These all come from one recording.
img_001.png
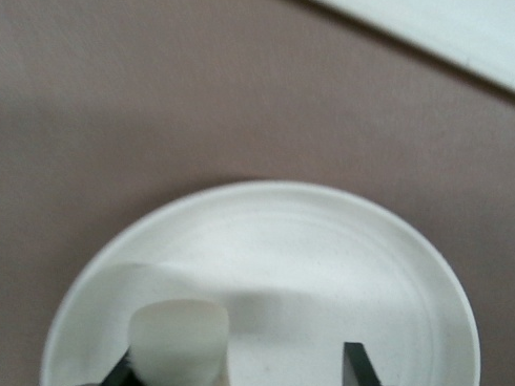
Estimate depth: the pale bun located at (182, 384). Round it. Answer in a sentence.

Along the camera's viewing axis, the pale bun located at (182, 384) is 13 cm out.

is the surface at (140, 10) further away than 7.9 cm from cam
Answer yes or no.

yes

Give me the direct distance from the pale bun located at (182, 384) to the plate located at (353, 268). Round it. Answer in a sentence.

The 3D distance between the pale bun located at (182, 384) and the plate located at (353, 268) comes to 9 cm.

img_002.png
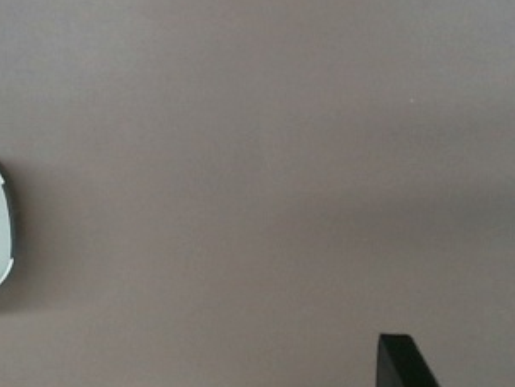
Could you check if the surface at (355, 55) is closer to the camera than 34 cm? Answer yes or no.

no

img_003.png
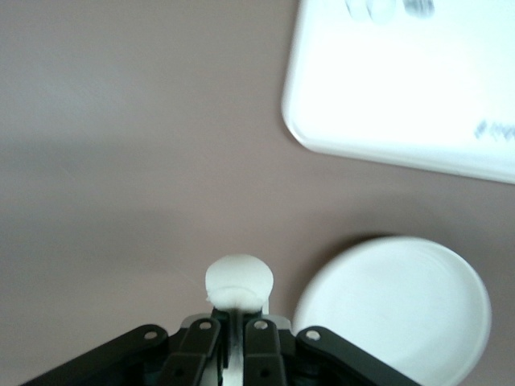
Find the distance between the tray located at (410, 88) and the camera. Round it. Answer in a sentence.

In camera coordinates, the tray located at (410, 88) has a depth of 29 cm.

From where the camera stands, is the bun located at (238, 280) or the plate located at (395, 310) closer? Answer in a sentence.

Between the bun located at (238, 280) and the plate located at (395, 310), the one that comes first in depth is the bun.

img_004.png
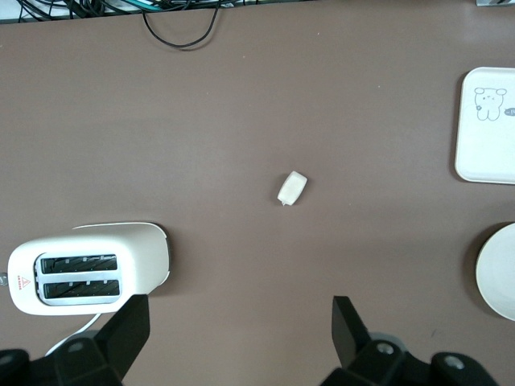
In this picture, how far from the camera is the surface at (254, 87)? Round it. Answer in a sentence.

The distance between the lens and the surface at (254, 87) is 63 cm.

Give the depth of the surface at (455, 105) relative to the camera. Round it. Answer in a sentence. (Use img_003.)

The z-distance from the camera to the surface at (455, 105) is 29 cm.

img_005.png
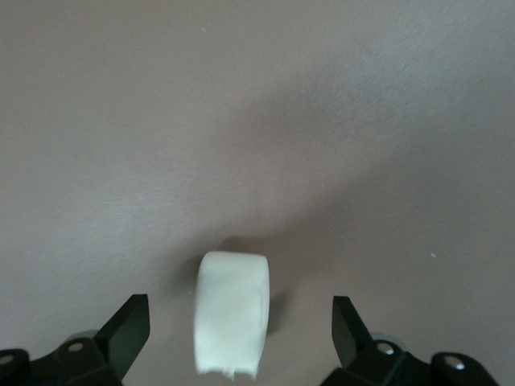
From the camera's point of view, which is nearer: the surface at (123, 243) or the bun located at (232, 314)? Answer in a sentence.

In this photo, of the surface at (123, 243) and the bun located at (232, 314), the one closer to the camera is the bun located at (232, 314).

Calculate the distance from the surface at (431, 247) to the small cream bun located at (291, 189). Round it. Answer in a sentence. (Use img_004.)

The estimated distance from the small cream bun located at (291, 189) to the surface at (431, 247) is 31 cm.

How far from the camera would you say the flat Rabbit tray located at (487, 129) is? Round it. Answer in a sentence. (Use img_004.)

From the lens, the flat Rabbit tray located at (487, 129) is about 61 cm away.

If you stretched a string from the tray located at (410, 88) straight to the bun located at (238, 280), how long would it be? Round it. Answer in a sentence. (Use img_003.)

The bun located at (238, 280) lies at a distance from the tray located at (410, 88) of about 25 cm.

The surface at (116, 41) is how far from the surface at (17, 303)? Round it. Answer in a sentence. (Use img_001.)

Going straight from the surface at (17, 303) to the surface at (116, 41) covers 13 cm.

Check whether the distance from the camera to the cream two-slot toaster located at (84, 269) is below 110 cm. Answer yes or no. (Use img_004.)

yes

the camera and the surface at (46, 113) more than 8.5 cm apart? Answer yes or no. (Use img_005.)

yes

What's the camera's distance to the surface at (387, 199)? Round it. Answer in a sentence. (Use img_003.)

The surface at (387, 199) sits 31 cm from the camera.

